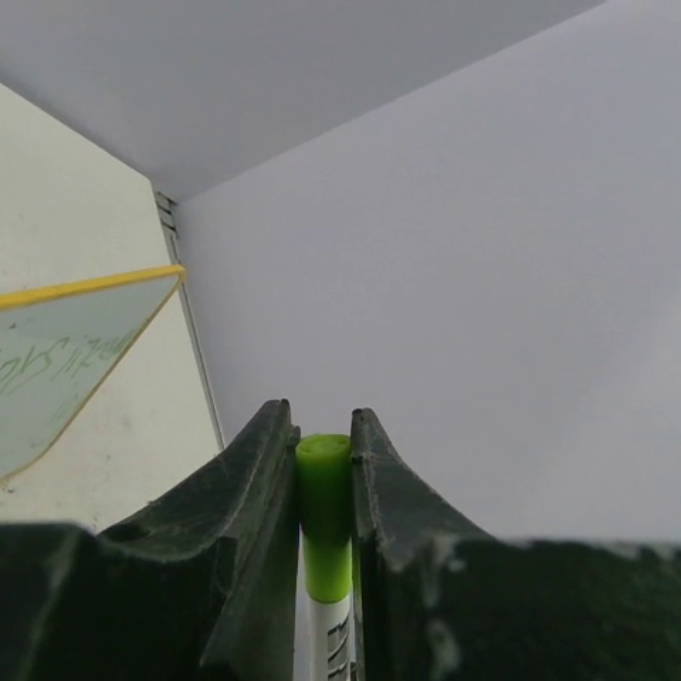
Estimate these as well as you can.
Operator: side-to-side offset of the marker at <324, 450> from fingertips
Robot: Right by 0.001m.
Operator: What distance separates the marker at <324, 450> from the camera?
Robot: Around 0.129m.
